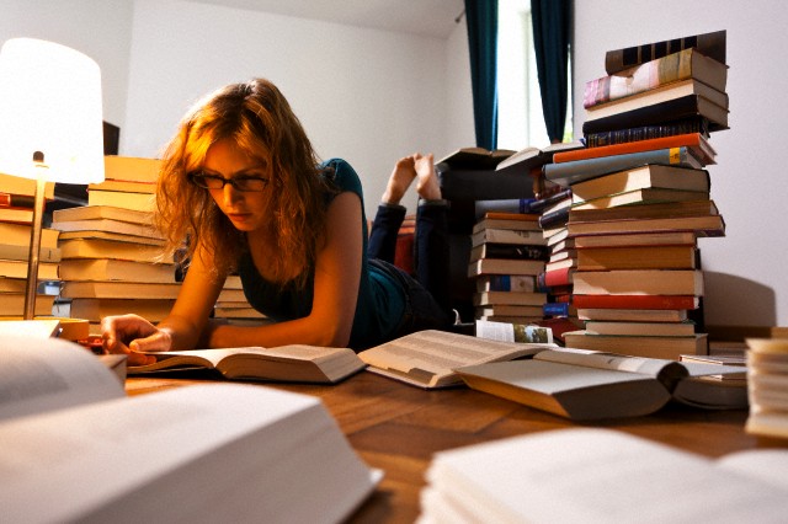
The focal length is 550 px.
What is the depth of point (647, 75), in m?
1.188
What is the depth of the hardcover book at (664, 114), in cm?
118.7
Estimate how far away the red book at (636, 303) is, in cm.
117.3
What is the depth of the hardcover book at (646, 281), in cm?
117.7
